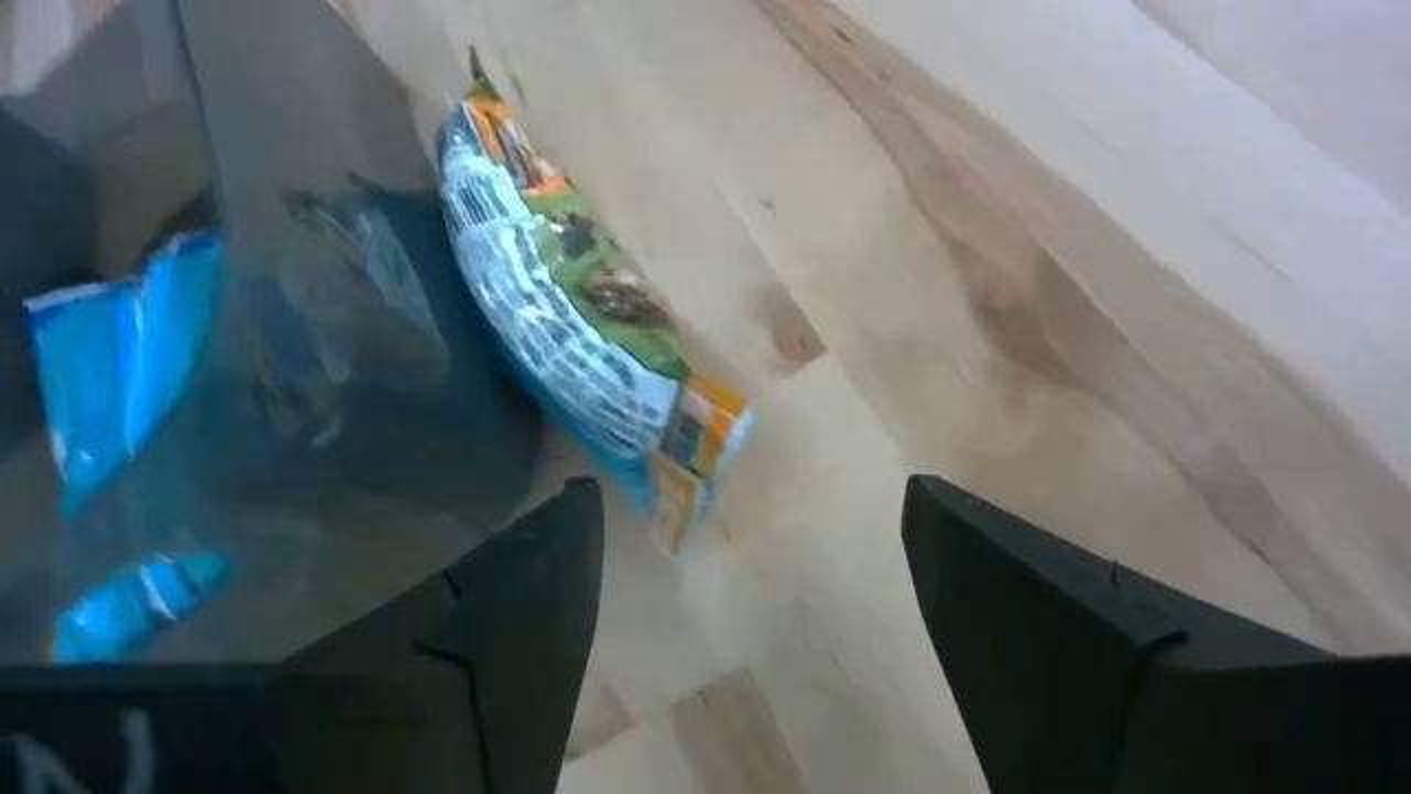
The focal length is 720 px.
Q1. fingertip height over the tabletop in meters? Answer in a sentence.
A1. The tool tip's height over the tabletop is 0.030 meters.

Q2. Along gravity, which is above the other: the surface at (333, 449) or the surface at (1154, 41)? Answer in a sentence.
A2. The one that's higher is the surface at (333, 449).

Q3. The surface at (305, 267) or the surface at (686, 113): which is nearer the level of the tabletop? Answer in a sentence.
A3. Of the surface at (305, 267) and the surface at (686, 113), the surface at (686, 113) is lower.

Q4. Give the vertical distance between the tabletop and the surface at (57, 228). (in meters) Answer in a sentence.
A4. Measured up from the tabletop, the surface at (57, 228) is at 0.028 meters.

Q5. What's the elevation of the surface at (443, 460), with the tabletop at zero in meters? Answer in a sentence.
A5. Measured up from the tabletop, the surface at (443, 460) is at 0.018 meters.

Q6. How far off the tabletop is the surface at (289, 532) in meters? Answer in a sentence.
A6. Relative to the tabletop, the height of the surface at (289, 532) is 0.029 meters.

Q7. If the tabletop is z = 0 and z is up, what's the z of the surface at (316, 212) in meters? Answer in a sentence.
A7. The surface at (316, 212) is 0.027 meters above the tabletop.

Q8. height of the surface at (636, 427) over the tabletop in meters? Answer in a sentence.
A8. Measured up from the tabletop, the surface at (636, 427) is at 0.023 meters.

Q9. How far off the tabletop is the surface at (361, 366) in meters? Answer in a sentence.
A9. Relative to the tabletop, the height of the surface at (361, 366) is 0.022 meters.

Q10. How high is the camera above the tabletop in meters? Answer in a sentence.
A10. The camera is 0.134 meters above the tabletop.

